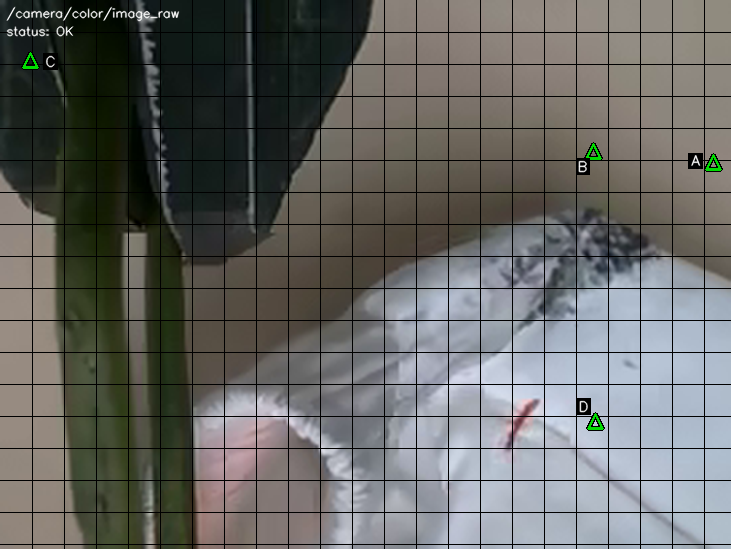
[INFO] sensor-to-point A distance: 151 mm
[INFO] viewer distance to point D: 167 mm
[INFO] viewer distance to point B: 152 mm
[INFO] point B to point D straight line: 43 mm
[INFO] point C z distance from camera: 64 mm
